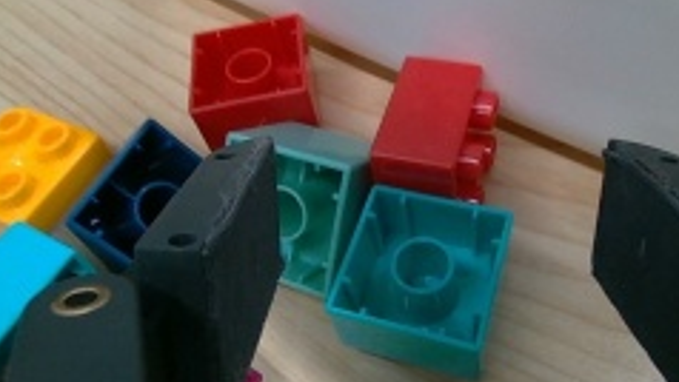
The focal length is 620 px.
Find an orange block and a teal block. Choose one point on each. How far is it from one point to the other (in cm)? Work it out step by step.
Orange block: pixel (15, 181), depth ≈ 15.8 cm
Teal block: pixel (412, 300), depth ≈ 12.4 cm
Gap in the image plane ≈ 10.2 cm
Depth gap = 15.8 - 12.4 = 3.4 cm
Distance = √(gap in the image plane² + depth gap²) = √(10.2² + 3.4²) = 10.8 cm
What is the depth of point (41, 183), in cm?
15.7
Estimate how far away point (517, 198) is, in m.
0.159
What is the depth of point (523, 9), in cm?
12.9
